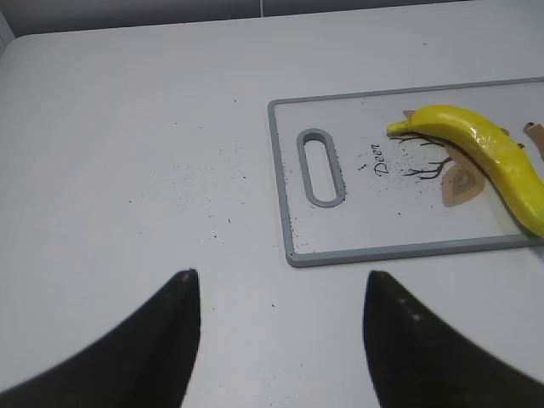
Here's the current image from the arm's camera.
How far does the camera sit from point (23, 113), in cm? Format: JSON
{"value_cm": 52.4}
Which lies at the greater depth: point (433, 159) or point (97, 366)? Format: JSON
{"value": "point (433, 159)"}
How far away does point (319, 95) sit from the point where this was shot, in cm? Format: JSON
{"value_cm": 52.9}
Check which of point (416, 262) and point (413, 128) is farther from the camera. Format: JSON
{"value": "point (413, 128)"}
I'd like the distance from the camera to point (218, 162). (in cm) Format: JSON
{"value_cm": 46.2}
